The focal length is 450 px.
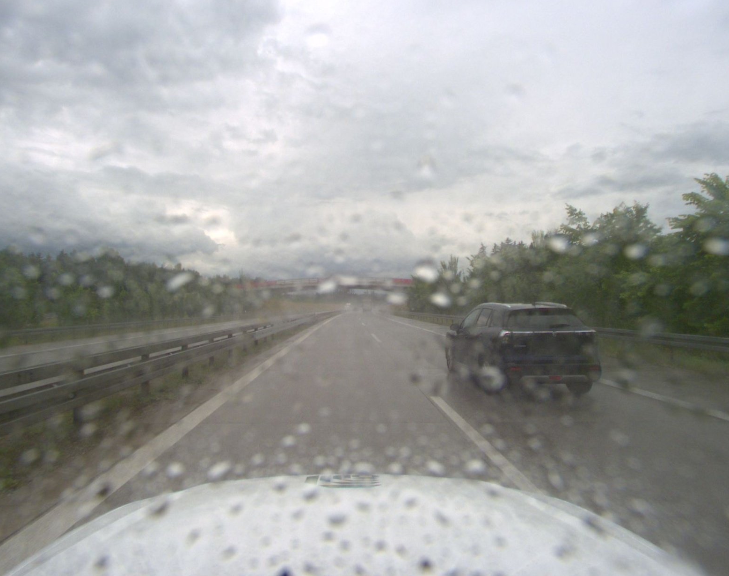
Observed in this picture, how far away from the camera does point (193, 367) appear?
11.3 metres

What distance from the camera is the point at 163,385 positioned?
8548mm

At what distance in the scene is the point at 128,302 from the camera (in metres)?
39.1

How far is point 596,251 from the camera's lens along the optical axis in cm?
2026

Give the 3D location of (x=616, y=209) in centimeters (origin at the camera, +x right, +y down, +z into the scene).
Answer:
(1016, -310, 1934)

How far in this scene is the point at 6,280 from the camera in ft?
80.1

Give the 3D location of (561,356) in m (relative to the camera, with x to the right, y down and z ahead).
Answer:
(2.45, 0.86, 5.87)

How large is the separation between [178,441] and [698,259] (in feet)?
55.2

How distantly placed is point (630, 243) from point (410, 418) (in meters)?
16.9

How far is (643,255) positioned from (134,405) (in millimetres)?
19116

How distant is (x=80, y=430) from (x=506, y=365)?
5.26 metres

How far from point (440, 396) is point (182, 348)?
5.51m

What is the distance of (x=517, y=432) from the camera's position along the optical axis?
5695 millimetres

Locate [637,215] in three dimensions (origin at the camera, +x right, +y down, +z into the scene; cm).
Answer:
(1105, -289, 1950)

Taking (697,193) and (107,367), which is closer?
(107,367)

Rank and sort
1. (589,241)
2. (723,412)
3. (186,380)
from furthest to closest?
(589,241), (186,380), (723,412)

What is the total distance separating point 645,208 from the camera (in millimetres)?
19133

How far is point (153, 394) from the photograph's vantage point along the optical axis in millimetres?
7700

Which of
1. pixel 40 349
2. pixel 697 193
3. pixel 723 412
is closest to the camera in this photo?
pixel 40 349

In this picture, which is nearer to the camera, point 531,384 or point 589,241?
point 531,384

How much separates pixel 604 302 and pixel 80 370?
20509mm

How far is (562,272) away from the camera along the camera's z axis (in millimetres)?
22417

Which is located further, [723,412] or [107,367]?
[723,412]
